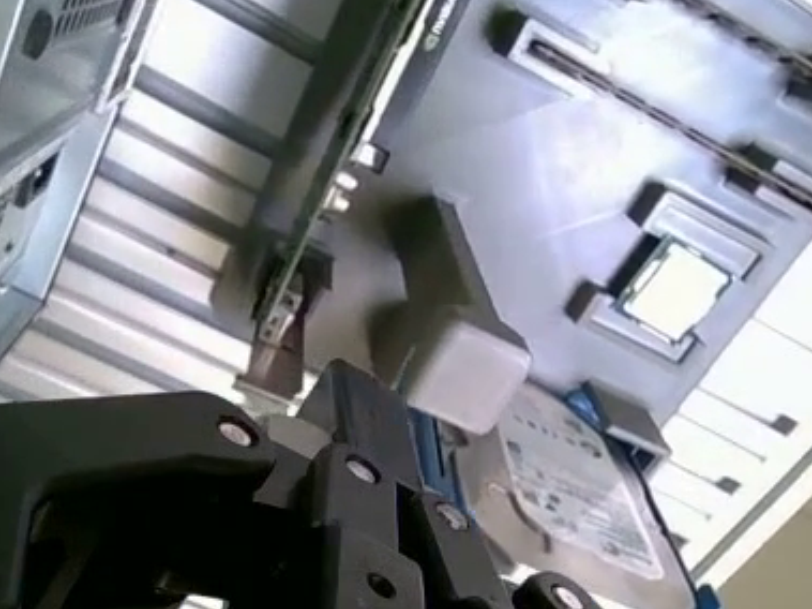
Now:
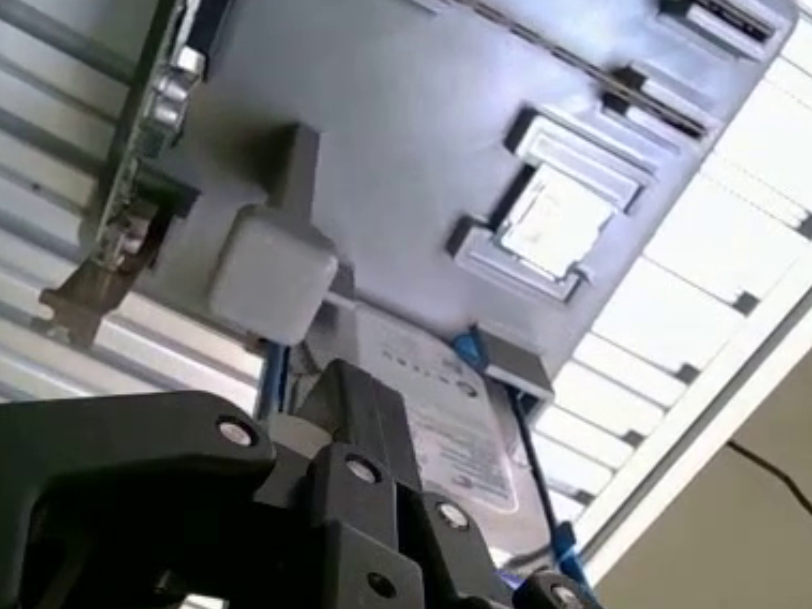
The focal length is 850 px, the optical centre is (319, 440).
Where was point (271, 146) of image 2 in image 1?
[405, 217]
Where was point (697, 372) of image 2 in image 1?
[794, 423]
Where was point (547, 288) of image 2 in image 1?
[663, 350]
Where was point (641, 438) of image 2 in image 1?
[736, 485]
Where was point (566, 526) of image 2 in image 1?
[706, 589]
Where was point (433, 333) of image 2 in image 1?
[550, 391]
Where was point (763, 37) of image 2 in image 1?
out of view
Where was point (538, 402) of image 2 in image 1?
[654, 458]
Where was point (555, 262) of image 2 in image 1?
[673, 326]
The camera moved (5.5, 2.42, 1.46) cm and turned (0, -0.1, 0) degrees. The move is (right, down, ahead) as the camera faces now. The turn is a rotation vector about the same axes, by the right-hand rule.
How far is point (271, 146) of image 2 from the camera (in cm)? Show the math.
In image 1: (405, 217)
Lens distortion: small
Corrected for the turn = (405, 217) rotated by (0, 0.1, 0) degrees = (406, 217)
Parallax in x = 406 − 271 = 135 px
Pixels from centre = 406 − 319 = 87 px
Depth = (focal length × move right − pixels from centre × move ahead) ÷ parallax = (850 × 5.5 − 87 × 1.46) ÷ 135 = (4675 − 127.02) ÷ 135 = 4547.98 ÷ 135 = 33.7 cm
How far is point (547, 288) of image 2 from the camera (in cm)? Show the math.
In image 1: (663, 350)
Lens distortion: small
Corrected for the turn = (663, 350) rotated by (0, 0.1, 0) degrees = (665, 350)
Parallax in x = 665 − 547 = 118 px
Pixels from centre = 665 − 319 = 346 px
Depth = (focal length × move right − pixels from centre × move ahead) ÷ parallax = (850 × 5.5 − 346 × 1.46) ÷ 118 = (4675 − 505.16) ÷ 118 = 4169.84 ÷ 118 = 35.3 cm
